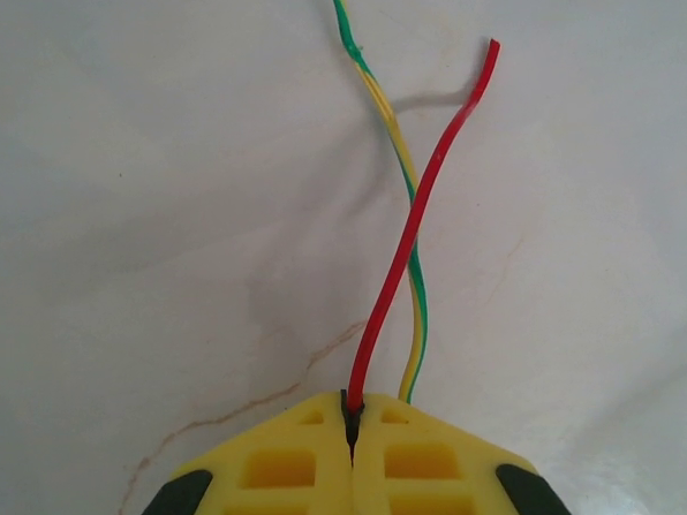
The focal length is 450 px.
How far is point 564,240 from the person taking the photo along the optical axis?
0.374ft

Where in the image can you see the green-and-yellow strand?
(422, 309)

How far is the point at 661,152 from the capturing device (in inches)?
4.66

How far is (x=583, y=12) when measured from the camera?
0.394 ft

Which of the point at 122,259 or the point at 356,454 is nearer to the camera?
the point at 356,454

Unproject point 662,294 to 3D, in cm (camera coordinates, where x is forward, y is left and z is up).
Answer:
(11.5, -8.2, -1.0)

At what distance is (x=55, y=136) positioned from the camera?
0.11 m

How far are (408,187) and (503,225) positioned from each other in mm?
26

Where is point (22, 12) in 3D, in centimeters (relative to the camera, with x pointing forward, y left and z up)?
(10.8, 7.8, 5.9)

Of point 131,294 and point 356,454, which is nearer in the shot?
point 356,454

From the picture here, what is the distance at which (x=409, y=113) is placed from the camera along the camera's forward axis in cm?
11.4

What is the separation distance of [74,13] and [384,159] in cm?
8.4

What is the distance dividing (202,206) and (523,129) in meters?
0.08

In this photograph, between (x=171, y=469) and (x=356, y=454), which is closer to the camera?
(x=356, y=454)

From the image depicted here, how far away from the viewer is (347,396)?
0.291ft

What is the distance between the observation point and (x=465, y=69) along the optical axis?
0.380 feet

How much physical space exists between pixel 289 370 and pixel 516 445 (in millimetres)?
57

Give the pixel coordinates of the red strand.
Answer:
[413, 234]

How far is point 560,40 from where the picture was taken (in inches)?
4.68
